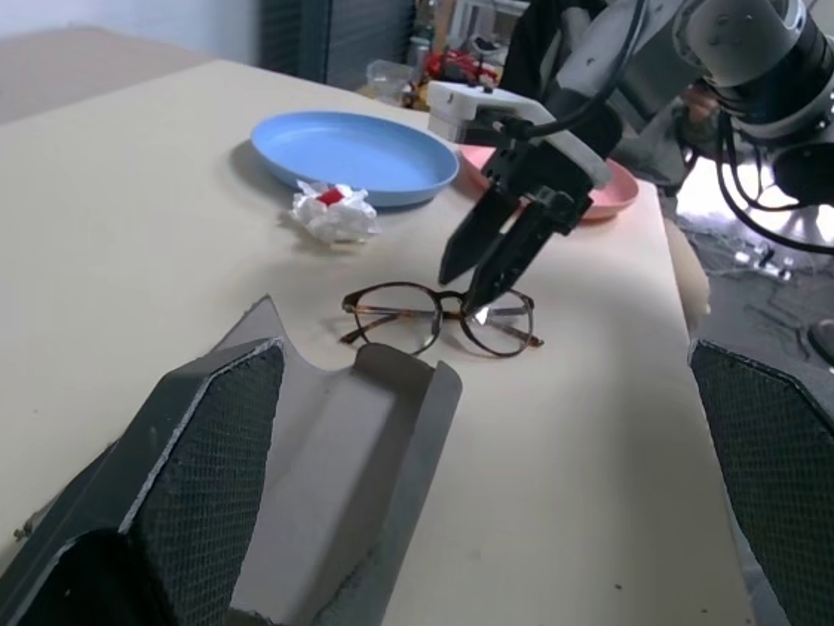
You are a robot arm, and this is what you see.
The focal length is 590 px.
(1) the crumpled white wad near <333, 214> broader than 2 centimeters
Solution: yes
